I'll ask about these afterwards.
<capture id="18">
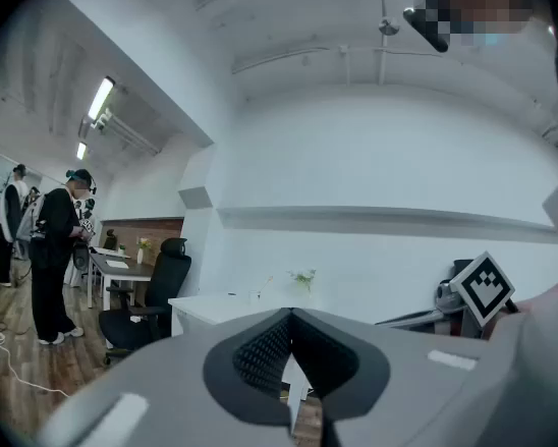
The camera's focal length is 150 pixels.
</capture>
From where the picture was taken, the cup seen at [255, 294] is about 0.91 m away.
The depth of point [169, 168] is 2.08 m.
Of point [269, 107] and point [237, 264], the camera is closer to point [237, 264].
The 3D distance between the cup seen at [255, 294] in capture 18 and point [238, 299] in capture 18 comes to 0.21 m.
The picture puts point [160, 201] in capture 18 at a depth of 1.91 m.
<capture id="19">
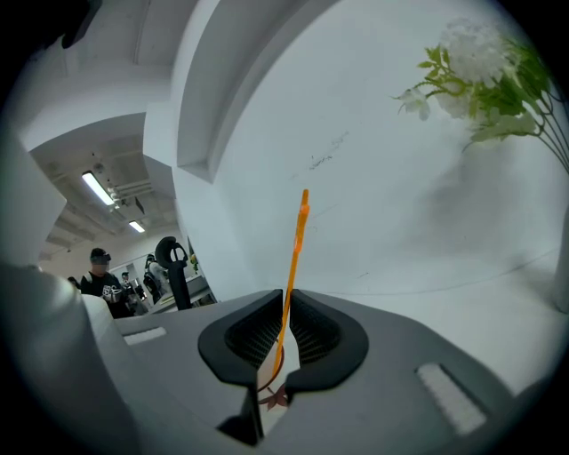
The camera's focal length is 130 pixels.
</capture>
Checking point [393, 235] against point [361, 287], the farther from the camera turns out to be point [361, 287].
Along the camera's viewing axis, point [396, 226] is 0.17 m out.
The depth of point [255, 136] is 0.33 m.
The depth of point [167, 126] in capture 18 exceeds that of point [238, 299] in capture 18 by 1.26 m.
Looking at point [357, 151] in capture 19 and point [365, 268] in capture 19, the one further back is point [365, 268] in capture 19.
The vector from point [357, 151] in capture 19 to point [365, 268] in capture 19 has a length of 0.21 m.
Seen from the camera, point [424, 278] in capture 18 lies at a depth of 0.77 m.
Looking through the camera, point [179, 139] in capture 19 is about 0.43 m away.
